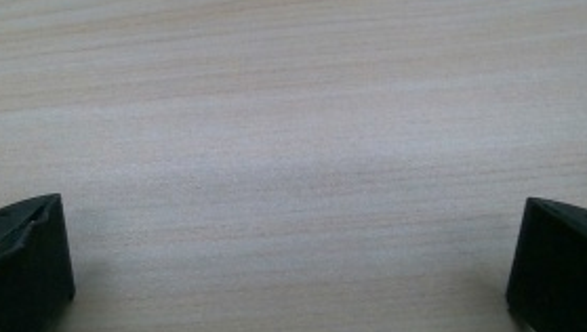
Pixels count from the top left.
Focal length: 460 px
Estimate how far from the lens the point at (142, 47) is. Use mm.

approx. 126 mm

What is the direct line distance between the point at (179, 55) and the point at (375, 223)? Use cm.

approx. 6.9 cm

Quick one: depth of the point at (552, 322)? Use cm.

approx. 7.9 cm

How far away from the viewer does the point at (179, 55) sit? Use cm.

approx. 12.5 cm

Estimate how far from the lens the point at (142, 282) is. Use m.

approx. 0.093 m

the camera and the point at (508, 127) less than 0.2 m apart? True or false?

true

